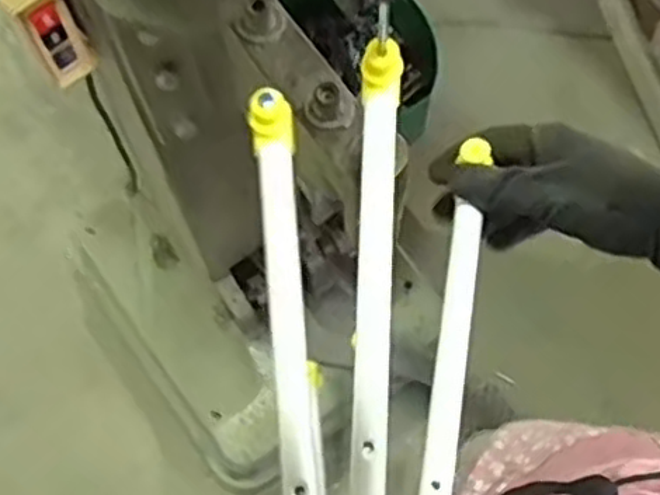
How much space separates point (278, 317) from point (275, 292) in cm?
1.3

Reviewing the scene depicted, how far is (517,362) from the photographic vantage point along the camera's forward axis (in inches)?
75.36

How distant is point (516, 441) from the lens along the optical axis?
0.805m

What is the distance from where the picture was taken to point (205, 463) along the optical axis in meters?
1.378

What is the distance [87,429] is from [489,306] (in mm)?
932

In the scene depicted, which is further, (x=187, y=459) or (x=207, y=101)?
(x=187, y=459)

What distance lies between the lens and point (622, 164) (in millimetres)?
469

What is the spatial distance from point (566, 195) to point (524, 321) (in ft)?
4.824

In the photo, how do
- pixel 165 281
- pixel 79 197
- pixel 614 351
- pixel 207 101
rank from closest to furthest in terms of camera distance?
pixel 207 101
pixel 165 281
pixel 79 197
pixel 614 351

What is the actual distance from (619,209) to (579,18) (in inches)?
57.20

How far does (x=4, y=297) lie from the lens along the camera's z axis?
4.896 ft

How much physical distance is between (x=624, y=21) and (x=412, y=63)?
1102 mm

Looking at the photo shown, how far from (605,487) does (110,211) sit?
1185 millimetres

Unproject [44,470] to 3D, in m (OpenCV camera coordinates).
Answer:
(-0.495, 0.388, 1.422)

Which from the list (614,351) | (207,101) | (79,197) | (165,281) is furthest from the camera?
(614,351)

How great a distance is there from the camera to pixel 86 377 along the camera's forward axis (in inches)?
57.27

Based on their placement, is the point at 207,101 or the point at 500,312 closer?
the point at 207,101

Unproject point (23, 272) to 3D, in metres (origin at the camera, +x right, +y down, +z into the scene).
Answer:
(-0.541, 0.050, 1.501)

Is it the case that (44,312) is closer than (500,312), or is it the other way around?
(44,312)

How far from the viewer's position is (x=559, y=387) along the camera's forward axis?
188.9 cm

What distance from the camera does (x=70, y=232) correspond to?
1504 millimetres

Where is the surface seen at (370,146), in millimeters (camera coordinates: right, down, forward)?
(21, -50, 443)

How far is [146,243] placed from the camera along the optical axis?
1.444m
